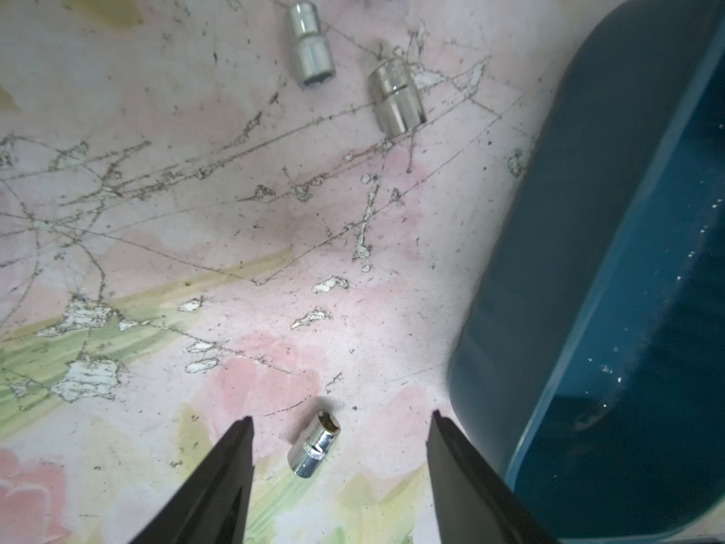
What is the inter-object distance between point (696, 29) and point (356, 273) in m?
0.135

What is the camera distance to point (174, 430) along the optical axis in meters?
0.153

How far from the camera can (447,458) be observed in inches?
3.35

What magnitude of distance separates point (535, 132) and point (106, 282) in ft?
0.697

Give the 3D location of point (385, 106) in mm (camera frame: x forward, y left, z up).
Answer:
(122, -9, 62)

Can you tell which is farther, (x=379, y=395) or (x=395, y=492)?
(x=395, y=492)

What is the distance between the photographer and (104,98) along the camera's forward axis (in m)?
0.105

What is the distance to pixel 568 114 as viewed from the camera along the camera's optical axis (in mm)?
141

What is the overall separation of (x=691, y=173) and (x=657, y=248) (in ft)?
0.141

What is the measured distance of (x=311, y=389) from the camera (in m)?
0.168

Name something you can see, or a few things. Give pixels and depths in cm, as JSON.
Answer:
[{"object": "small socket", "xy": [314, 450], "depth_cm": 16.4}]

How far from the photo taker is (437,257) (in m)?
0.165

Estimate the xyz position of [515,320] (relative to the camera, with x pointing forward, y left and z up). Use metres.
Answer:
(0.139, -0.067, -0.020)

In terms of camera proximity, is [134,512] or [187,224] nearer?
[187,224]

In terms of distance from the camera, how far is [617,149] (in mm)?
110

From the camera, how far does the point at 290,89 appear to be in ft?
0.401

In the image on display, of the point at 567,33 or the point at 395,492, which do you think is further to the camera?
the point at 395,492

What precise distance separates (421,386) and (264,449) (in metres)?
0.097
